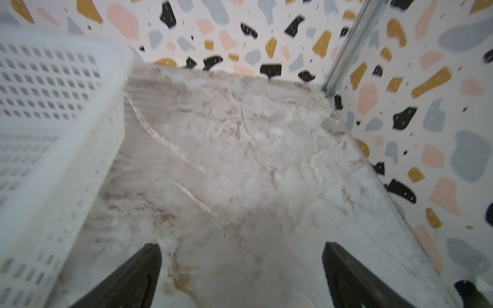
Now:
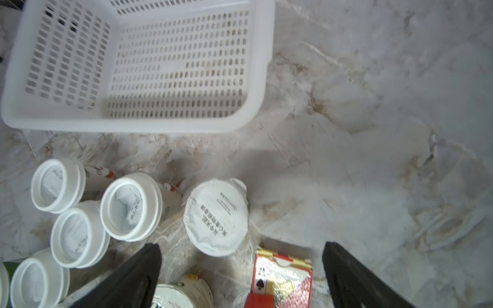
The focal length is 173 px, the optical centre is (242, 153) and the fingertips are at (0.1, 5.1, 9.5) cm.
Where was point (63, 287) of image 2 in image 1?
out of view
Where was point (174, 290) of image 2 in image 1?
out of view
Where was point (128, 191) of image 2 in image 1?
out of view
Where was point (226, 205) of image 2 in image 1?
out of view
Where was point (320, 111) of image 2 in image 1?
[183, 288]
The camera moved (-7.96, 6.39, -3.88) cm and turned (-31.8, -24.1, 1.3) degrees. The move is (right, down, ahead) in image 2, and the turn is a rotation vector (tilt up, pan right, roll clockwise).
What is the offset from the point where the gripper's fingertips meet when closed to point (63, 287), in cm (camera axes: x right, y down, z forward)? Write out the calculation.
Same point in image 1: out of view, so can't triangulate
Estimated depth ≈ 20.8 cm
Right of the camera ≈ -21.7 cm
Down from the camera ≈ 15.1 cm
Offset = (right, down, depth) − fingertips = (-21.7, 15.1, 20.8) − (0.1, 5.1, 9.5) = (-21.8, 10.0, 11.3) cm
Between the fingers? no
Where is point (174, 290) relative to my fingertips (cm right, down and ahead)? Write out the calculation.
Same point in image 1: out of view, so can't triangulate
Estimated depth ≈ 18.7 cm
Right of the camera ≈ -7.4 cm
Down from the camera ≈ 13.8 cm
Offset = (right, down, depth) − fingertips = (-7.4, 13.8, 18.7) − (0.1, 5.1, 9.5) = (-7.5, 8.7, 9.2) cm
Between the fingers? no
